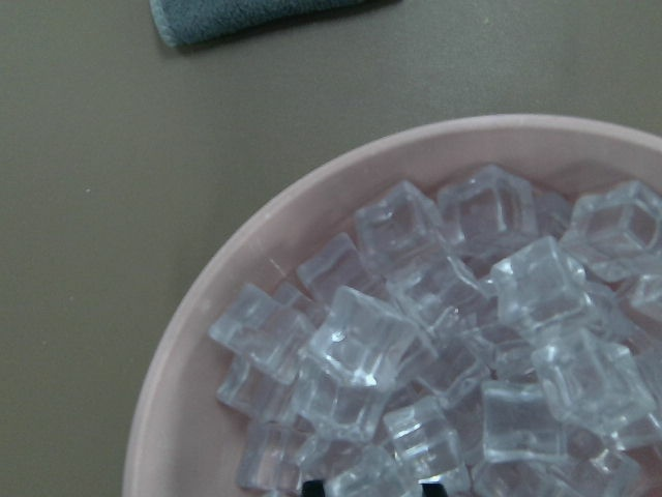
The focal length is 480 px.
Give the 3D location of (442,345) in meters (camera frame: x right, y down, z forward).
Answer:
(0.036, 0.032, 0.155)

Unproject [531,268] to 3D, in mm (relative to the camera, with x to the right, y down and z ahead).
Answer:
(61, 7, 147)

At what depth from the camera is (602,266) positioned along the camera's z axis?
0.474 ft

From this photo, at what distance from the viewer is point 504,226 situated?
0.145 meters

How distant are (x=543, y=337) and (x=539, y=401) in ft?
0.070

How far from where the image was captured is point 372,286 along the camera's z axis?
0.512ft

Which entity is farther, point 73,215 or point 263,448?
point 73,215

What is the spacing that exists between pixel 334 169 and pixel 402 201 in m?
0.028

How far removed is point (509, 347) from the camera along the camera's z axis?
0.151m

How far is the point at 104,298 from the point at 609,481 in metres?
0.223

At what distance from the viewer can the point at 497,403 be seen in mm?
156

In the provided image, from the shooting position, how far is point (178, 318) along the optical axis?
0.440 ft

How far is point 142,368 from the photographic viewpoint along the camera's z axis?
0.747 ft

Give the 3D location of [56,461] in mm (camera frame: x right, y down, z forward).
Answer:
(-132, 102, 228)

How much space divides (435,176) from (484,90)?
106 mm

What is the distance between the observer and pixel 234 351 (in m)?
0.149

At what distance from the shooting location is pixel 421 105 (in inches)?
8.96

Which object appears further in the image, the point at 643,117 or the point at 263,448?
the point at 643,117

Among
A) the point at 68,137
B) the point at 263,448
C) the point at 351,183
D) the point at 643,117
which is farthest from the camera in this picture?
the point at 68,137

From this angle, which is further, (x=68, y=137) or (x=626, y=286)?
(x=68, y=137)

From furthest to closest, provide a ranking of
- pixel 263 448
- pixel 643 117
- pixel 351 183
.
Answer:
pixel 643 117
pixel 263 448
pixel 351 183

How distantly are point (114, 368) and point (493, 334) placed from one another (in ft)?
0.579
